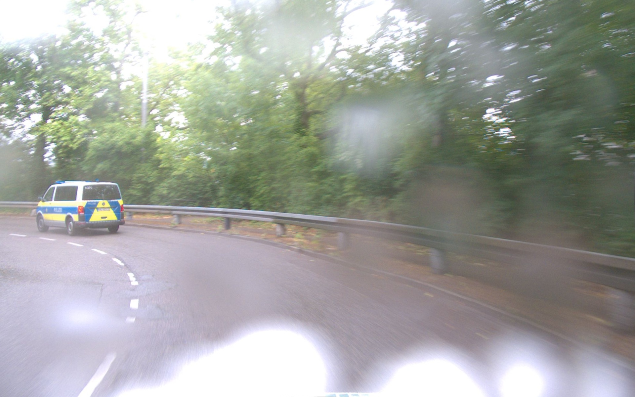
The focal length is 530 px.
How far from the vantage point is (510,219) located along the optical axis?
1220 centimetres

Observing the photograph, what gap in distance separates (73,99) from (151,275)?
2216 cm

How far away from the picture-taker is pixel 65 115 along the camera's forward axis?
30918 millimetres

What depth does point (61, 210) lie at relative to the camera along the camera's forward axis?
21.0 m

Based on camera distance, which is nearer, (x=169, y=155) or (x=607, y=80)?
(x=607, y=80)

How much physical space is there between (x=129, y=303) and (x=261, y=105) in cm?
1496

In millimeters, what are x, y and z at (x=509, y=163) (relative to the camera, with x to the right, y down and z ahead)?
(5118, -840, 14639)

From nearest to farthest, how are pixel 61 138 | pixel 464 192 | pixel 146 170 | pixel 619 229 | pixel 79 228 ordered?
pixel 619 229 < pixel 464 192 < pixel 79 228 < pixel 146 170 < pixel 61 138

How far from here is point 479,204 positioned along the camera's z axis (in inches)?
471

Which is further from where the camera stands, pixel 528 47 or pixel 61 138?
pixel 61 138

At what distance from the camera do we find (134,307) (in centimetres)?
746

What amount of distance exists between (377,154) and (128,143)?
17.5 meters

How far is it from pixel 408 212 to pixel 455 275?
18.3 feet

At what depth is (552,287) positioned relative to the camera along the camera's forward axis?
772 centimetres

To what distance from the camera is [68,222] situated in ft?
68.6

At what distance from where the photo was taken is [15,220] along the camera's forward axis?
28966mm

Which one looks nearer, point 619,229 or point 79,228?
point 619,229

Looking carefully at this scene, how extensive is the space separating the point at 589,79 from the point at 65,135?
101 feet

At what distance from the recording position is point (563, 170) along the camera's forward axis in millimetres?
8893

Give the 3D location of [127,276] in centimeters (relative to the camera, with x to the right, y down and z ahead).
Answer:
(-382, 150, 1042)

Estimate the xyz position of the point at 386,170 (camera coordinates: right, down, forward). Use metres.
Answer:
(1.82, -0.67, 15.20)

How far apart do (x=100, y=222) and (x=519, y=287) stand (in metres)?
16.5

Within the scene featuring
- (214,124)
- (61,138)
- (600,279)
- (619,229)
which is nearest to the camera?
(600,279)
